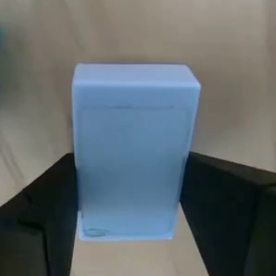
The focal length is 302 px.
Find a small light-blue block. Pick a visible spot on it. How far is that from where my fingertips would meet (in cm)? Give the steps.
Where the fingertips would meet: pixel (132, 167), depth ≈ 10.9 cm
Small light-blue block: pixel (133, 148), depth ≈ 8.8 cm
Forward = object depth − fingertip depth = 8.8 − 10.9 = -2.1 cm
Right of the fingertips ≈ -0.2 cm
Down from the fingertips ≈ -0.9 cm
Total distance = √(forward² + right² + down²) = √((-2.1)² + (-0.2)² + (-0.9)²) = 2.3 cm
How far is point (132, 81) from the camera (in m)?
0.080
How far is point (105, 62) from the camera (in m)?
0.096
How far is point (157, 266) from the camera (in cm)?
14.0
